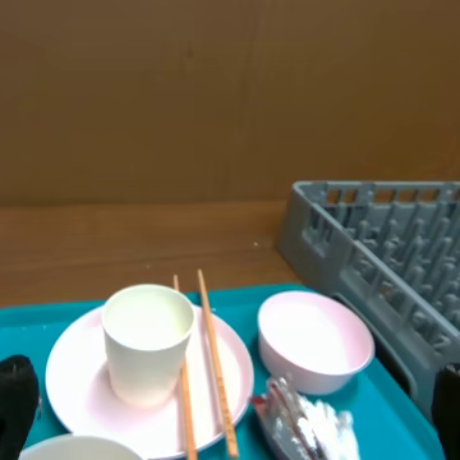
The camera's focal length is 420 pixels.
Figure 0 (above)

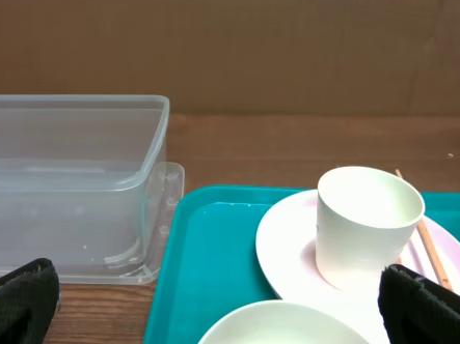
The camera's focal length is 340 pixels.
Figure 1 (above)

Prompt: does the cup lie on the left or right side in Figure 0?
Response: left

